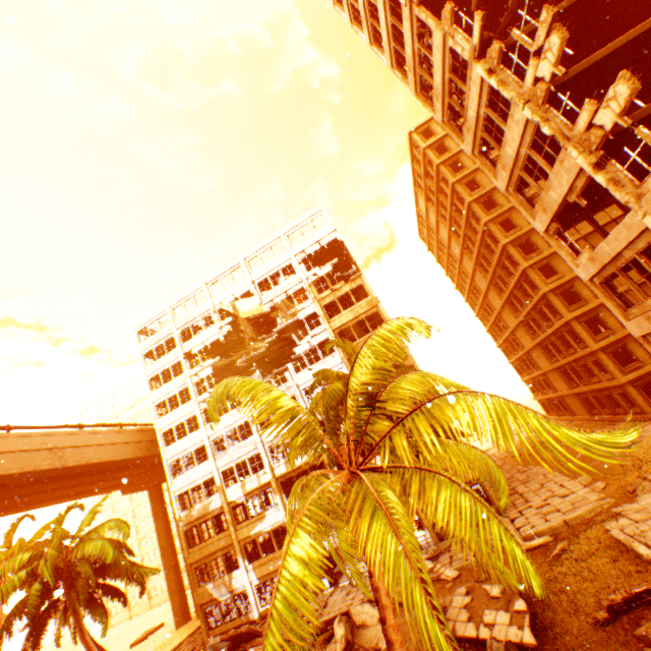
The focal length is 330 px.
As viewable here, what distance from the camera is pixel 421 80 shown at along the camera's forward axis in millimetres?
19266

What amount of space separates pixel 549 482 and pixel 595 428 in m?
11.6

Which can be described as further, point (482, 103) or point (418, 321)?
point (482, 103)

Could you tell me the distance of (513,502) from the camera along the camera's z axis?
2312cm

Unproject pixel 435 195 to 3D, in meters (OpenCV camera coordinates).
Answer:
(14.00, -16.45, 41.28)

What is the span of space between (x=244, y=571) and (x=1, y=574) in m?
15.3

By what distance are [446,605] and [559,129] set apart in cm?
1982

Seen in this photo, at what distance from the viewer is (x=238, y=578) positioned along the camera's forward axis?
26203 millimetres

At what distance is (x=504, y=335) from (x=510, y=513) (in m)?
29.6

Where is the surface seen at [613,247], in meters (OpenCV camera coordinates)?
(10.86, -2.93, 12.26)

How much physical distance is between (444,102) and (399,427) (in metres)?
19.6

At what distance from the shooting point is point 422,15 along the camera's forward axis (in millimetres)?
15617

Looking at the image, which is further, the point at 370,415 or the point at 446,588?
the point at 446,588

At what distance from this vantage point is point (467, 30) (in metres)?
18.6

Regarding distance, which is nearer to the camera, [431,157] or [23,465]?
[23,465]

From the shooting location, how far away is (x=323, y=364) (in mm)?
28656

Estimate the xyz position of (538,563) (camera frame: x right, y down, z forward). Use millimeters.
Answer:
(9708, 10820, 14828)

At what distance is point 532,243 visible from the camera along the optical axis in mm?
31344

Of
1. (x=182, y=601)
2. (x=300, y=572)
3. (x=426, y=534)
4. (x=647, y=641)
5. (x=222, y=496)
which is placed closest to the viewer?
(x=300, y=572)

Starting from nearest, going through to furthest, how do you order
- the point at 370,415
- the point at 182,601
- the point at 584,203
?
the point at 370,415
the point at 584,203
the point at 182,601

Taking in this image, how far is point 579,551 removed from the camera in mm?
12375

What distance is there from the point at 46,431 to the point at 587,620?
111 ft

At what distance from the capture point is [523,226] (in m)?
32.1
